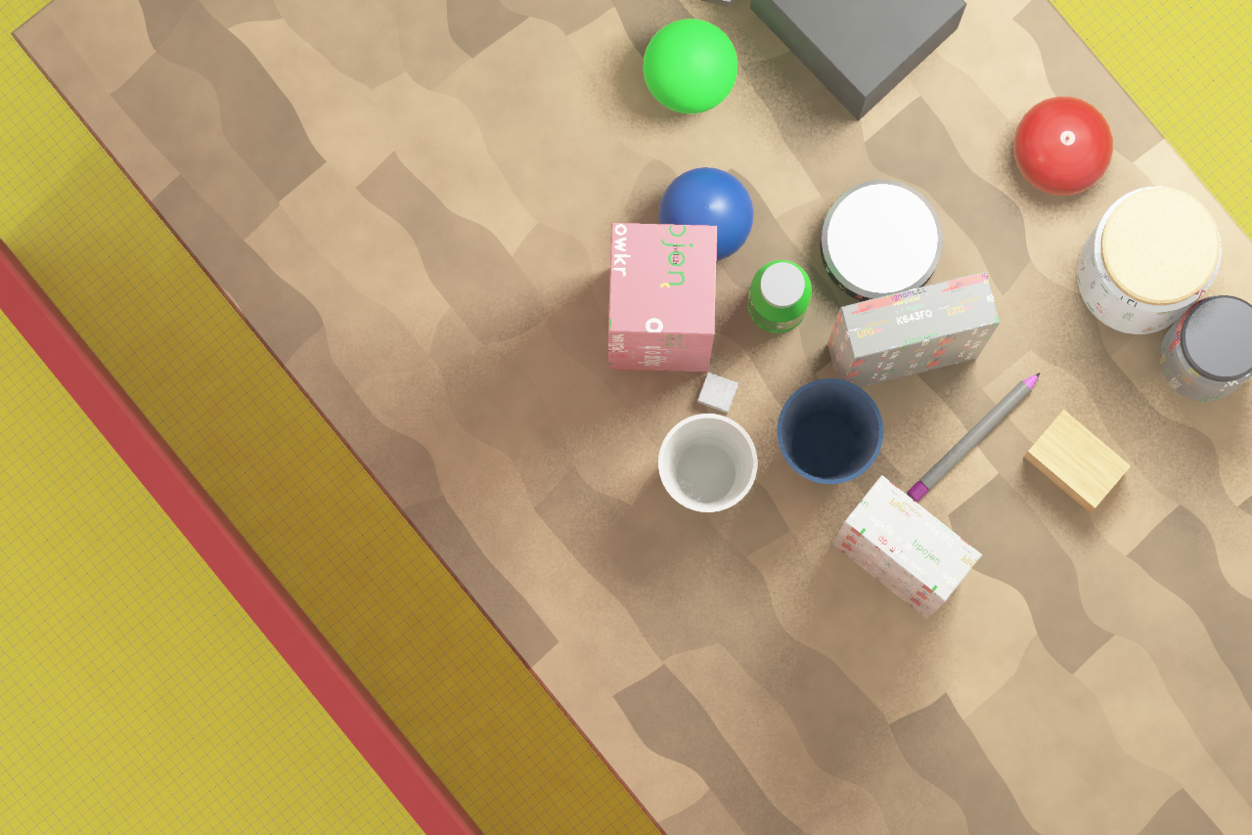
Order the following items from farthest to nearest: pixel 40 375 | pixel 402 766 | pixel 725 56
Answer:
1. pixel 40 375
2. pixel 725 56
3. pixel 402 766

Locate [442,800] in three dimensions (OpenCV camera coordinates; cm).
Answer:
(-12.4, 25.8, 307.3)

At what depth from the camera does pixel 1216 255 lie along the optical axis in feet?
10.11

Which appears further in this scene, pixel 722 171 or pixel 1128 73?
pixel 1128 73

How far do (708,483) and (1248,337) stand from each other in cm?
39.2

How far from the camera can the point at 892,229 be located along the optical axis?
319.2cm

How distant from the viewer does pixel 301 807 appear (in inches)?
150.08

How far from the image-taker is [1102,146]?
317.9cm

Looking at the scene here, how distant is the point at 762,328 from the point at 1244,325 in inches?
13.51

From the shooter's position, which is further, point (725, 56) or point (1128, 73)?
point (1128, 73)

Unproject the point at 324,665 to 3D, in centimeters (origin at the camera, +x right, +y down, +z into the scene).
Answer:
(-19.3, 15.9, 292.4)

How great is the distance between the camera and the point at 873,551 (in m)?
3.06

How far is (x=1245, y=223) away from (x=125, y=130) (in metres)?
1.08

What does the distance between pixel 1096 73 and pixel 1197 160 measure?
65.2cm

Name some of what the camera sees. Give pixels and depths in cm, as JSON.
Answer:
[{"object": "cup", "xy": [829, 431], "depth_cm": 320.7}]

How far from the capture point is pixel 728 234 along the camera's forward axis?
3168 millimetres

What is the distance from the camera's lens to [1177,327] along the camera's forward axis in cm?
312.5

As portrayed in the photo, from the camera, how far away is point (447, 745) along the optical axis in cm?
381.8
